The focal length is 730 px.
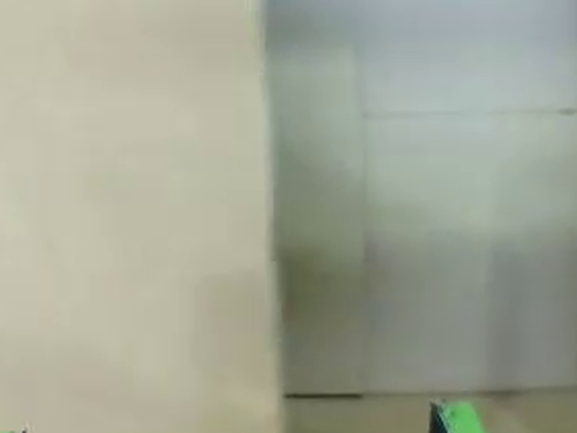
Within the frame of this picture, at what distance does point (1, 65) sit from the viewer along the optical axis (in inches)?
7.62

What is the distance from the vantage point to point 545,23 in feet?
0.95

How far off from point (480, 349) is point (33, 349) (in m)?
0.20

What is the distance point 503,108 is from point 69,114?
0.19 meters

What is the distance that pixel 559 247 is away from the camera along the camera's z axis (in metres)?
0.31

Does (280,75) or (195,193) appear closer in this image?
(195,193)

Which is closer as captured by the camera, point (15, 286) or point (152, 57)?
point (152, 57)

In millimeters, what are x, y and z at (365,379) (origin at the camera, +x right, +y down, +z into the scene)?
(36, 73, 325)

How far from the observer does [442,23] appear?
295mm

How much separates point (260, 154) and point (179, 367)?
0.197ft

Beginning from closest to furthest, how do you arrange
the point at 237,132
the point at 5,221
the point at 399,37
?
the point at 237,132 < the point at 5,221 < the point at 399,37

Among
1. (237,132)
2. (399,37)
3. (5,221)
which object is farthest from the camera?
(399,37)

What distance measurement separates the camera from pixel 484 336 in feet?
1.04

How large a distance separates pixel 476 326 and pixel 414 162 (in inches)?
3.05

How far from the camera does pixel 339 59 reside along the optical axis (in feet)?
0.99

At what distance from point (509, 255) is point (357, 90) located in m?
0.10

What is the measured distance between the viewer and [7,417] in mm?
226

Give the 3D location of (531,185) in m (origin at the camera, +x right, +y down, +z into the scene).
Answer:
(0.104, -0.013, 0.303)

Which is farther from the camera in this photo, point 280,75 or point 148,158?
point 280,75

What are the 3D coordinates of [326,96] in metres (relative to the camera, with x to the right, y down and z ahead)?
(0.017, -0.050, 0.304)

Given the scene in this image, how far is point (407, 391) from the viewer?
1.064 feet

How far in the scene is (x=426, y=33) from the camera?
0.30 m

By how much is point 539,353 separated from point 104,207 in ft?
0.72
